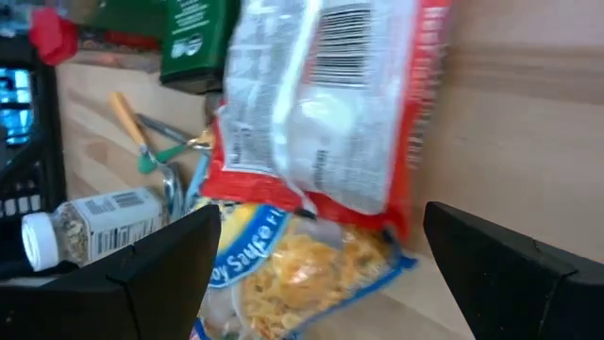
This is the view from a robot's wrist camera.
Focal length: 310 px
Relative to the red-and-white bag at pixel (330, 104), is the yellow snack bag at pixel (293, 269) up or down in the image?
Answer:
down
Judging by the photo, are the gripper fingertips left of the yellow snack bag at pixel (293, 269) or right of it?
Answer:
right
